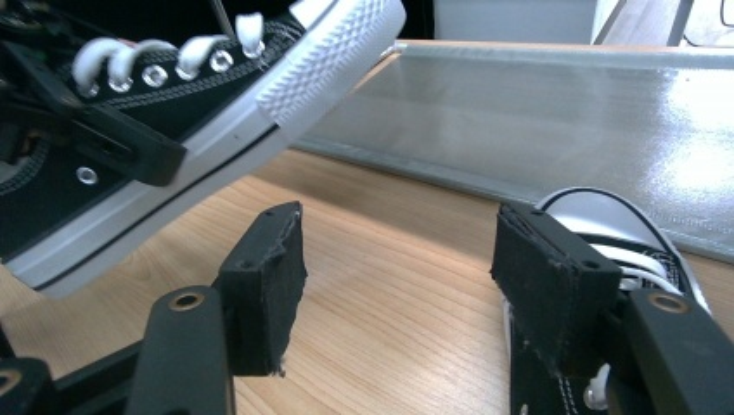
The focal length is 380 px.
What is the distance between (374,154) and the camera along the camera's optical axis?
1.228ft

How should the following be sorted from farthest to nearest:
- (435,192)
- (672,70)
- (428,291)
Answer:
(672,70)
(435,192)
(428,291)

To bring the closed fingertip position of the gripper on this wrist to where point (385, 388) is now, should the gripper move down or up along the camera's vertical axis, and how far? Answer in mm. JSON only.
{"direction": "down", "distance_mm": 95}

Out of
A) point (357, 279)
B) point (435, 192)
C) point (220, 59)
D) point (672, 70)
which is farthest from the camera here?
point (672, 70)

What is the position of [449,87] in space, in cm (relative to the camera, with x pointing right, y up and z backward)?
(9.8, 14.2, -44.5)

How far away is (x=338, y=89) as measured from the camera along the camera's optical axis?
0.205 meters

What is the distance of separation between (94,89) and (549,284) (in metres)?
0.201

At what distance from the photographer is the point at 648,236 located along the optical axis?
0.193 meters

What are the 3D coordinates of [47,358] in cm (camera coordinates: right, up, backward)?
(-23.9, -11.4, -28.0)

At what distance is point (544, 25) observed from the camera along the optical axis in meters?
1.567

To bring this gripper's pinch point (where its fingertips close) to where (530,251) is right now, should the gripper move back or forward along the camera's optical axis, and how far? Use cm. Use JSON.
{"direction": "back", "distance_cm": 3.0}

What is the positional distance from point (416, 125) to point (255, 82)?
0.786 ft

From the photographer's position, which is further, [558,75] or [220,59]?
[558,75]

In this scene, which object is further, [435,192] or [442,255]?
[435,192]

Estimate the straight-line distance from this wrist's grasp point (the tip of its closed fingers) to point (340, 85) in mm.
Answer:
120

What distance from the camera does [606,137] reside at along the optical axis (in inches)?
12.55

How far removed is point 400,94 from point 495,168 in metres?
0.185

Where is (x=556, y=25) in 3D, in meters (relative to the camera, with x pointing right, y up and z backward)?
(0.788, 0.755, -1.548)

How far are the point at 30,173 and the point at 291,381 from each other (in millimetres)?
172

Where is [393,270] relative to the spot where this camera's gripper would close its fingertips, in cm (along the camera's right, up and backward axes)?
(1.1, -3.9, -15.6)

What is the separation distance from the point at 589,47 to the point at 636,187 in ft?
0.812

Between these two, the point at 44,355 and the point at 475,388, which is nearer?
the point at 475,388

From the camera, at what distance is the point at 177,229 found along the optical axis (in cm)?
36.3

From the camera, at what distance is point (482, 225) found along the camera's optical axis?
0.280 m

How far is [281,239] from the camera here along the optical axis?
0.266 ft

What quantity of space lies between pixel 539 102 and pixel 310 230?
262 millimetres

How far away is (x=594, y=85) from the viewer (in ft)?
1.245
